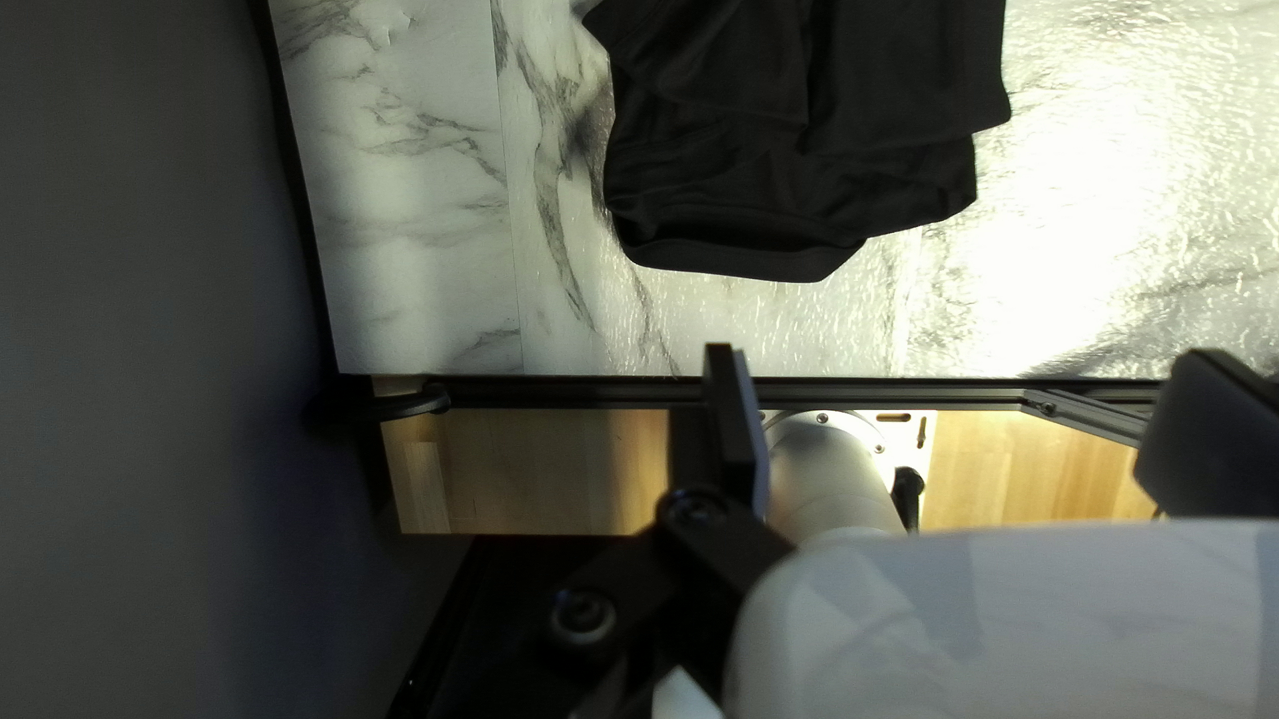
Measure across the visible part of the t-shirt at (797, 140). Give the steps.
Physical span ≈ 24.8 cm
Endpoints: (609, 140), (971, 140)
Apparent span = 971 − 609 = 362 px
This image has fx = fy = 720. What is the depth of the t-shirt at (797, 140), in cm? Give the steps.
Distance from the camera = focal length × physical span ÷ apparent span = 720 × 24.8 ÷ 362 = 49.3 cm
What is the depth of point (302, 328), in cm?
58.3
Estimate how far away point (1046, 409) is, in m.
0.560
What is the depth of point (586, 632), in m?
0.089
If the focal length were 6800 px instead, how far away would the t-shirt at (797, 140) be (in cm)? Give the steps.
Distance from the camera = focal length × physical span ÷ apparent span = 6800 × 24.8 ÷ 362 = 465.9 cm
